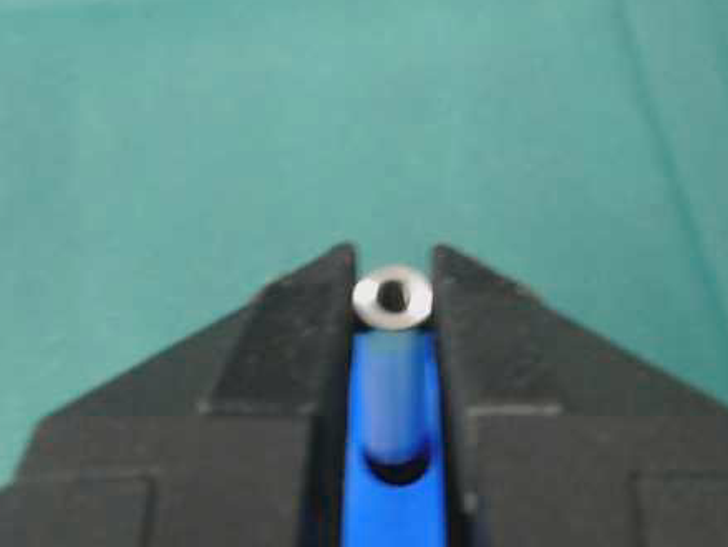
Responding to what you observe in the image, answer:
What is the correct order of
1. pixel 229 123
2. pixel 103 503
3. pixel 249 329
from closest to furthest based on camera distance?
pixel 103 503
pixel 249 329
pixel 229 123

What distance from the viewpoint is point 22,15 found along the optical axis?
0.311 metres

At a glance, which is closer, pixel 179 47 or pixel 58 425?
pixel 58 425

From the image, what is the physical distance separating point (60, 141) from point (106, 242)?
35 millimetres

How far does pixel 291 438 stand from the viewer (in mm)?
94

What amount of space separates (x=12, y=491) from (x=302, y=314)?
0.046 m

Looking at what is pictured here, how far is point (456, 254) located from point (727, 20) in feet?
0.625

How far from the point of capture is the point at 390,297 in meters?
0.149

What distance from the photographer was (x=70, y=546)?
3.14 inches

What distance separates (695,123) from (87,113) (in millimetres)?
164

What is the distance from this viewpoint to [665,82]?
0.951 ft

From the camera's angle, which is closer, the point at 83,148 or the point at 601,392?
the point at 601,392

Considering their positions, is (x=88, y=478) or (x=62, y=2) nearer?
(x=88, y=478)

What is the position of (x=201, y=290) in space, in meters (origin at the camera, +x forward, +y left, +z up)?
(0.267, 0.040, -0.004)

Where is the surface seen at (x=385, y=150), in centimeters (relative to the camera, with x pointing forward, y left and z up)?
(28.4, -0.6, 3.3)

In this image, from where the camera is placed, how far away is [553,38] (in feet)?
0.980

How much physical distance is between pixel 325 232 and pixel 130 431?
0.598ft

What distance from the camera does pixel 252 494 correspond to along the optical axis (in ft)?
0.277

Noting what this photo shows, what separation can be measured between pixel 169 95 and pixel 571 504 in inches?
9.19

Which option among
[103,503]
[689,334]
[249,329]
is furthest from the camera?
[689,334]

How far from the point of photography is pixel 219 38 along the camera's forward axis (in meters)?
0.304

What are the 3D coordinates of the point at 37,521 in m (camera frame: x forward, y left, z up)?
(0.081, 0.024, -0.018)

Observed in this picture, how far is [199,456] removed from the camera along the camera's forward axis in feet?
0.293
